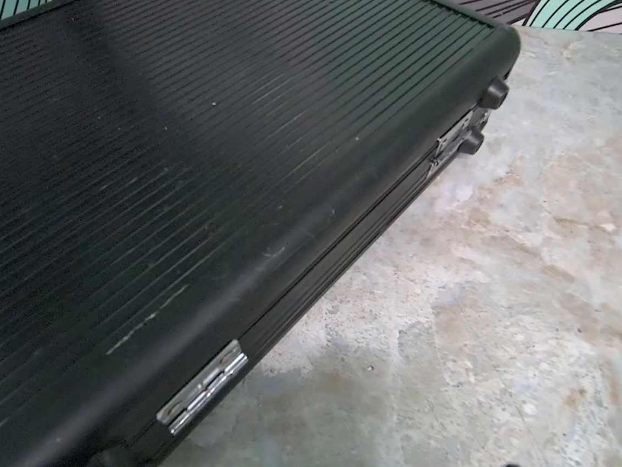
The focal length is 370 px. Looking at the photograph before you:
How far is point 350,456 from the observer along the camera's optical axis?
0.467ft

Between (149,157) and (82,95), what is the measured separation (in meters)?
0.06

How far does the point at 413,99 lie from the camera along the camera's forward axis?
0.587ft

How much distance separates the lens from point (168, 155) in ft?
0.51

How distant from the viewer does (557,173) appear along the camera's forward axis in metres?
0.24

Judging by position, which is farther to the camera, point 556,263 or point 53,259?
point 556,263

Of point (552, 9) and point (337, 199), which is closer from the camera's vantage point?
point (337, 199)

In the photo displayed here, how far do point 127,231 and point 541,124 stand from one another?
274 mm

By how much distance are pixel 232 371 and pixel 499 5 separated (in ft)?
1.36

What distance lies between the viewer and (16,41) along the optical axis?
0.20 m

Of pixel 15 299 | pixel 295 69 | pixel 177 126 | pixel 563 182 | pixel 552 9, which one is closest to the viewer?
pixel 15 299

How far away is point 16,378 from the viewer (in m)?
0.10

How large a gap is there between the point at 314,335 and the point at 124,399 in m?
0.09

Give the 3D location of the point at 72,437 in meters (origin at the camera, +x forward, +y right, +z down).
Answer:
(0.088, -0.060, 0.048)

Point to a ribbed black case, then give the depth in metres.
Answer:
(132, 192), 0.141 metres

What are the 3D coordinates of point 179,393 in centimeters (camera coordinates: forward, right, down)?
(10.9, -4.1, 4.6)

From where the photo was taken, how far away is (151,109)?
6.74 inches

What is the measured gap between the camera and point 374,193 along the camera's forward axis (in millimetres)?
151
